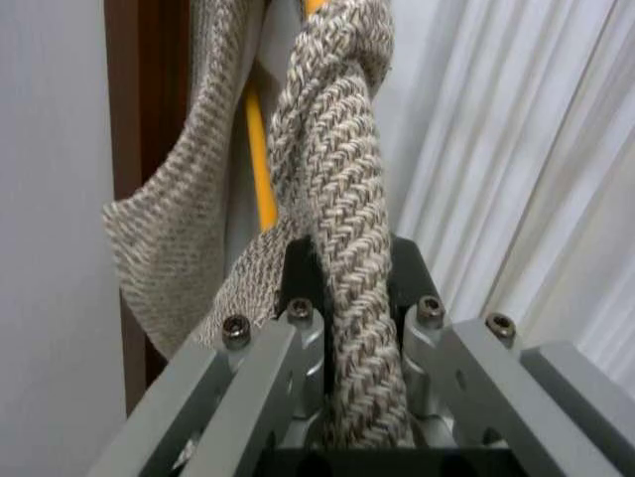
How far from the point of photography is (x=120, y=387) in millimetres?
434

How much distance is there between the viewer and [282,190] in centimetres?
12.6

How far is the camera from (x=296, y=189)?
124mm
